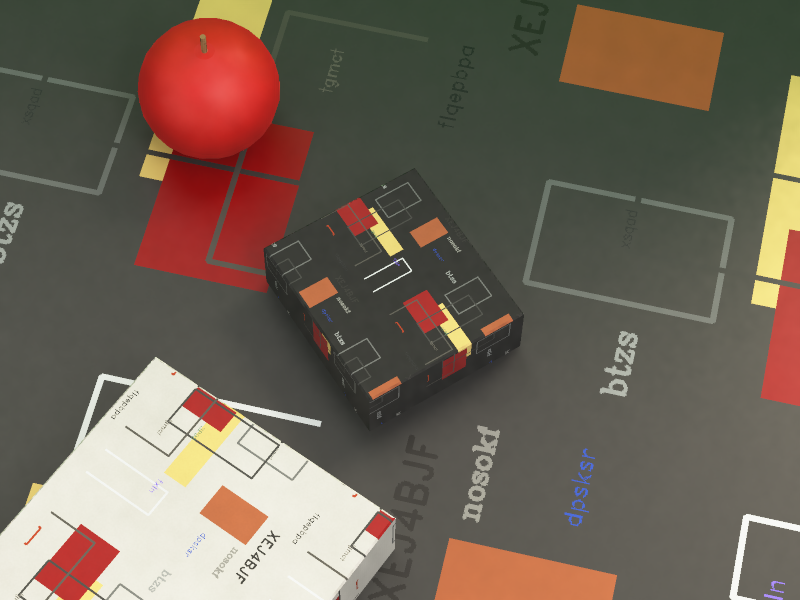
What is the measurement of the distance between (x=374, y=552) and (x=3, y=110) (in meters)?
0.28

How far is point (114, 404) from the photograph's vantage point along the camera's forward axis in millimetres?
832

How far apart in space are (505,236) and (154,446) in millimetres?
185

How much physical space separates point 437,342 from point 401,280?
32mm

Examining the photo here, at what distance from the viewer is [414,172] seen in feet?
2.91

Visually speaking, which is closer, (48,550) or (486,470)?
(48,550)

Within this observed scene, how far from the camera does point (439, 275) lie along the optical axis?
2.836 feet

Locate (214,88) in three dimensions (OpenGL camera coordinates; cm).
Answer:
(-7.7, 8.8, -88.0)

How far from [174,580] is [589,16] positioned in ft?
1.10

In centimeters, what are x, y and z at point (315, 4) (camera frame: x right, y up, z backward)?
(-3.9, 13.5, -96.5)

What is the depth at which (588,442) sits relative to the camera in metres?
0.86

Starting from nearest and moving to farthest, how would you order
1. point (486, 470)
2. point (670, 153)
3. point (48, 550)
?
point (48, 550) < point (486, 470) < point (670, 153)

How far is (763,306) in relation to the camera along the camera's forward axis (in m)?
0.89

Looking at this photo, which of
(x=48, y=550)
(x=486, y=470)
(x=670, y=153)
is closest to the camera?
(x=48, y=550)

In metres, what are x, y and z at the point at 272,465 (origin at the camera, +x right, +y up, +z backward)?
(-0.049, -0.064, -0.819)

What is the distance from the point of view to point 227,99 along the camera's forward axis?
882 mm

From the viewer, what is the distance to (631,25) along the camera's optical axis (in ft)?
3.15

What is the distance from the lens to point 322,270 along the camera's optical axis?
2.837 ft

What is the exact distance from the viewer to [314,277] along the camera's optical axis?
86.3cm

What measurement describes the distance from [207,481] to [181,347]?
0.08m

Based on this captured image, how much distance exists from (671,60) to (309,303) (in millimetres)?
215

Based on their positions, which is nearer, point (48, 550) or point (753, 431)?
point (48, 550)

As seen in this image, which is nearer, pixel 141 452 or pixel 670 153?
pixel 141 452
